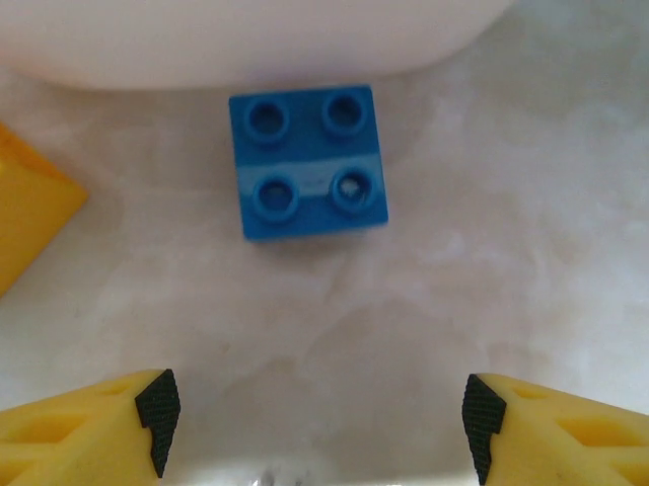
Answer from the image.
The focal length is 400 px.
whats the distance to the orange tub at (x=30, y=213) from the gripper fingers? 7.5 centimeters
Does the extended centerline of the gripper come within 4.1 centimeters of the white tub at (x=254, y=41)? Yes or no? no
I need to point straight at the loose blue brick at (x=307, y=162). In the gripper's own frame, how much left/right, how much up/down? left by 0.3 centimeters / up by 5.1 centimeters
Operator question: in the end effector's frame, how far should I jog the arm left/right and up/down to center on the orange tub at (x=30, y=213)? left by 6.2 centimeters / up by 4.2 centimeters
